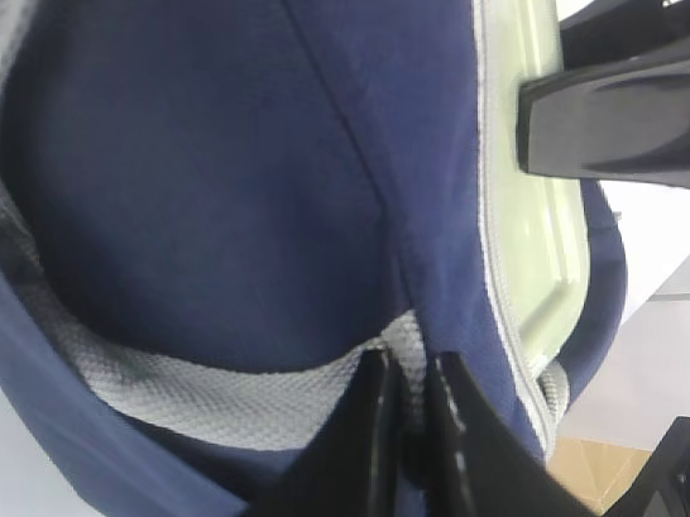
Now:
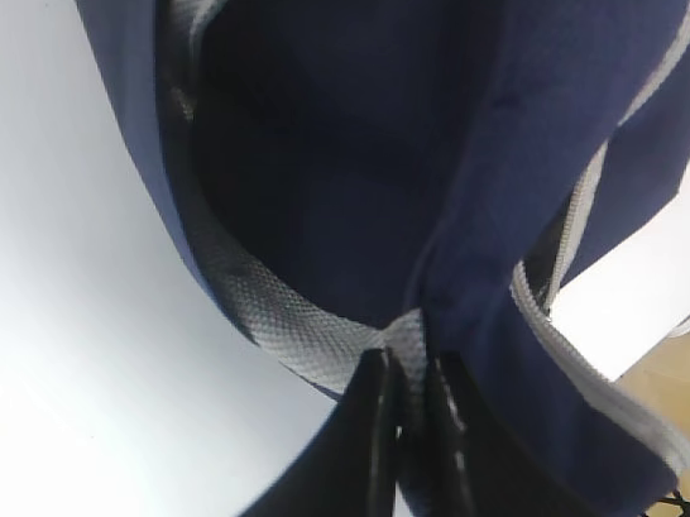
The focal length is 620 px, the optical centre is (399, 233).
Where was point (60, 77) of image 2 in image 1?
out of view
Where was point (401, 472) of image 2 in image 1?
on the gripper
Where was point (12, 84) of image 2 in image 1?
out of view
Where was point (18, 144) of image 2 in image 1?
out of view
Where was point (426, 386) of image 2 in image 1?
on the gripper
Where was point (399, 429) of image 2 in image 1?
on the gripper
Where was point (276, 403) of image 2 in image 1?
out of view
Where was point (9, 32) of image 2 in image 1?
out of view
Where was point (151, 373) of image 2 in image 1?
out of view
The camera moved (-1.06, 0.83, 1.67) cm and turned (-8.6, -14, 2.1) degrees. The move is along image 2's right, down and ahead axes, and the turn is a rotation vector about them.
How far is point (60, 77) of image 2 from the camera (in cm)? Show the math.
In image 1: out of view, so can't triangulate
Depth ~ 23.9 cm
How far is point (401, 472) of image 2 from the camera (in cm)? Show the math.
In image 1: it moves with the camera, so can't triangulate
Depth ~ 10.9 cm
